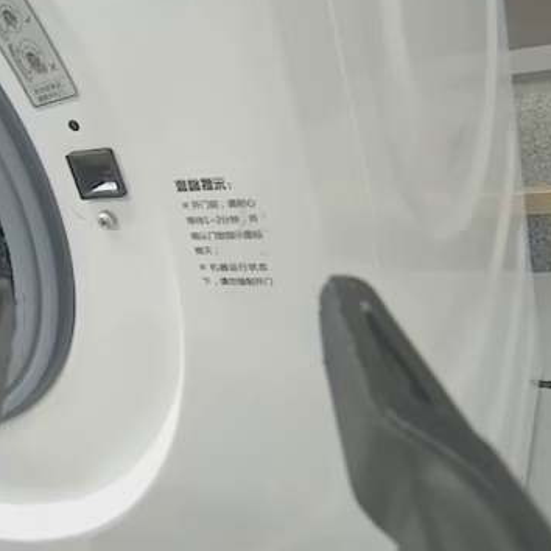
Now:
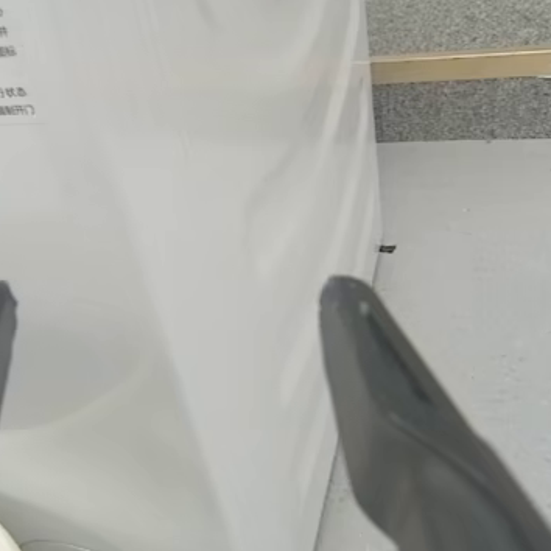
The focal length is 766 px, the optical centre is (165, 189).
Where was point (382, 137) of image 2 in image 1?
[534, 268]
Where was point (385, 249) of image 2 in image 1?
[544, 384]
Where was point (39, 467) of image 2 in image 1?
out of view
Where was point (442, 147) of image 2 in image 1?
out of view
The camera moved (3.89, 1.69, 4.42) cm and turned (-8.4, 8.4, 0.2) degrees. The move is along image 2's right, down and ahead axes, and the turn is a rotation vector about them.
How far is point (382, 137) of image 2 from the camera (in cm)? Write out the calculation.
Same point in image 1: (534, 268)
Lens distortion: small
With the camera's turn undone = (534, 268) rotated by (8.4, -8.4, -0.2) degrees = (403, 153)
Parallax in x = 403 - 382 = 21 px
Pixels from centre = 403 - 165 = 238 px
Depth = (focal length * move right - pixels from centre * move ahead) / parallax = (766 * 3.89 - 238 * 4.42) / 21 = (2979.74 - 1051.96) / 21 = 1927.78 / 21 = 91.8 cm
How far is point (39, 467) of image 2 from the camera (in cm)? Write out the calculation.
Same point in image 1: out of view, so can't triangulate
Depth ~ 39.2 cm
